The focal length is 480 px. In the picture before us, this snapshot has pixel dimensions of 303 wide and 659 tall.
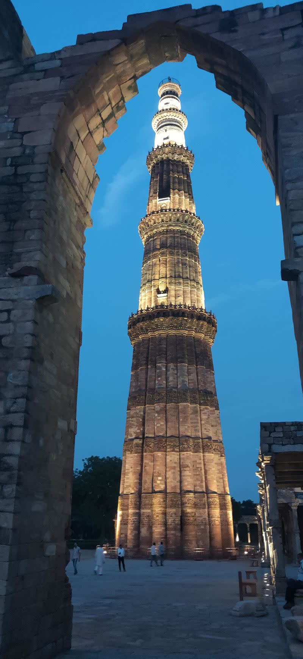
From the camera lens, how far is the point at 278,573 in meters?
9.61

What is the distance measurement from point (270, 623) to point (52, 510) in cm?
405

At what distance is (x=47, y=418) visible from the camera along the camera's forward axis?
5.65 m

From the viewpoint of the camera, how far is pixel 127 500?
25672mm

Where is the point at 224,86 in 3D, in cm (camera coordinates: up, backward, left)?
(393, -784, -118)

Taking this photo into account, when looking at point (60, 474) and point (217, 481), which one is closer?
point (60, 474)

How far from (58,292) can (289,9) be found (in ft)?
16.5

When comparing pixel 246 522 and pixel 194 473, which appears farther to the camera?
pixel 246 522

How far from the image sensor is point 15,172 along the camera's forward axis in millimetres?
6285

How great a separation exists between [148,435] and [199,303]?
29.5 feet

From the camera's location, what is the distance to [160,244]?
32.1 m

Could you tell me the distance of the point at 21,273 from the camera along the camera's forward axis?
5629mm

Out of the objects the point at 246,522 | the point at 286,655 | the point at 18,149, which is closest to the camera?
the point at 286,655

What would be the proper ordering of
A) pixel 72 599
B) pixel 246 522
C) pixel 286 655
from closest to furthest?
pixel 286 655 < pixel 72 599 < pixel 246 522

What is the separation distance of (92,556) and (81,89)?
88.4 feet

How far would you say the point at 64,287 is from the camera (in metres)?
6.65

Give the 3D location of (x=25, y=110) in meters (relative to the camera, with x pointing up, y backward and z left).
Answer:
(3.00, -6.61, 1.72)

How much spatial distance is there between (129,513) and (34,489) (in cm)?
2157

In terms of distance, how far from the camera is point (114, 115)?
816 centimetres

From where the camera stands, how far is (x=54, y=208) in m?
6.41

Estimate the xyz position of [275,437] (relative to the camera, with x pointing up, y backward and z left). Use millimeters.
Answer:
(-2234, -10031, -2576)

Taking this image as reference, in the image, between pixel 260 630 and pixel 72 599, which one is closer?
pixel 260 630

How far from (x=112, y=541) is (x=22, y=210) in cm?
3795
